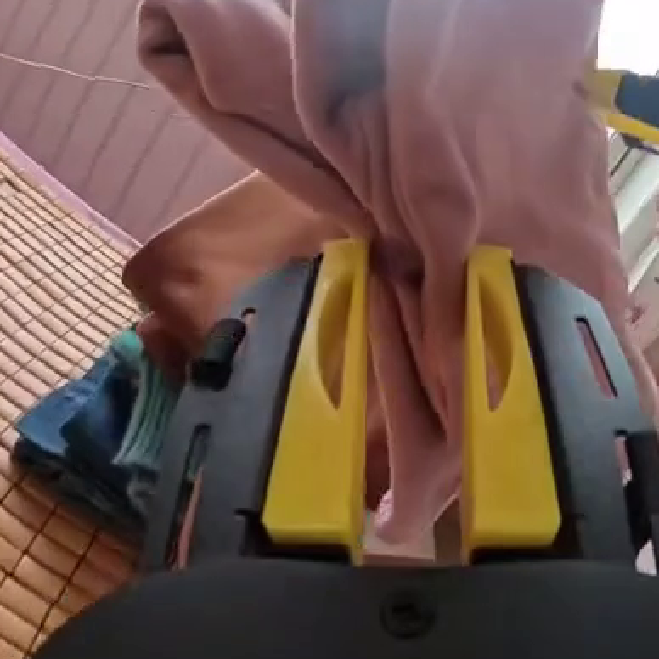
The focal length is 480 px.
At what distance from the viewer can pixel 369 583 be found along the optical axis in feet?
0.182

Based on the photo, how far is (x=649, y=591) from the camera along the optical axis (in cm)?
4.7

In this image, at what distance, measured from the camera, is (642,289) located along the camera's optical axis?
1051 millimetres

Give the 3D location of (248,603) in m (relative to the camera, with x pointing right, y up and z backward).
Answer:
(-0.011, -0.034, -0.055)

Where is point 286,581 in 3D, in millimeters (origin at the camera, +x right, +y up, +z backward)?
(-6, -31, -57)

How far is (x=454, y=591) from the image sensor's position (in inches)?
2.08

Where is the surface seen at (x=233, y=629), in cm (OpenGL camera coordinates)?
(-1.3, -3.6, -5.3)

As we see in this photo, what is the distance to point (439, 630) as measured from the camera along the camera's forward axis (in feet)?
0.163

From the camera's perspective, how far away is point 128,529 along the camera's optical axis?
36.7 centimetres

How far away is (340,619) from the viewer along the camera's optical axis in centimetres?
5.2

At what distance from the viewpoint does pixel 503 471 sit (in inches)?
2.76

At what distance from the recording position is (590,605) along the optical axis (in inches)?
1.87
